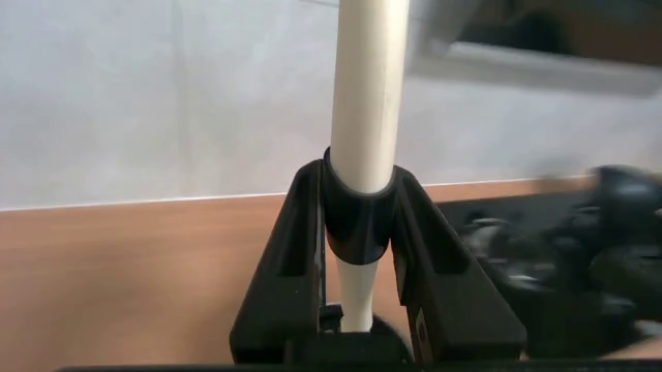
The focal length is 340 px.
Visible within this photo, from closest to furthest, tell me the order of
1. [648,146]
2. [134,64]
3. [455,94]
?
1. [134,64]
2. [455,94]
3. [648,146]

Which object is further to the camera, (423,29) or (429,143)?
(429,143)

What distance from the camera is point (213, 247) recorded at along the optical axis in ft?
2.026

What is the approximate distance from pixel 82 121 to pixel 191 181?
21.9 cm

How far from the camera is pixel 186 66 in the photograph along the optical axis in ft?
1.856

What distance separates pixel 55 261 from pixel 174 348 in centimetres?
24.8

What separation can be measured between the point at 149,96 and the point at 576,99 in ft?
3.596

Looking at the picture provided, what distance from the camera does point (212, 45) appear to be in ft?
1.833

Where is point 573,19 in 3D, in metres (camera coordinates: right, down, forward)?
(0.435, -0.304, 0.592)

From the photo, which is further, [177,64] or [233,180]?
[233,180]

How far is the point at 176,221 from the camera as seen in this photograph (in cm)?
64.9

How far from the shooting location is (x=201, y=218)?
669 mm

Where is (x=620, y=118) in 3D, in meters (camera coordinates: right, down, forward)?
(0.949, -0.233, 1.085)

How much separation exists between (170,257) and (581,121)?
1.213 metres

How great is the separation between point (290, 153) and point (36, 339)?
0.513 metres

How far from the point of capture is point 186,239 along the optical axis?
0.619 m

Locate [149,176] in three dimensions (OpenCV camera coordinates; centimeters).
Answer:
(-36.1, -2.7, 67.4)

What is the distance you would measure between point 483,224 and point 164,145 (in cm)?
75.0

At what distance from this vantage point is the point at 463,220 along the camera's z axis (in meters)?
0.847

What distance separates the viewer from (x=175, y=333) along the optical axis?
476 millimetres

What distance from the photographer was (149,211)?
2.140 ft

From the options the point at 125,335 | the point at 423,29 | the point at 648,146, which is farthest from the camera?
the point at 648,146
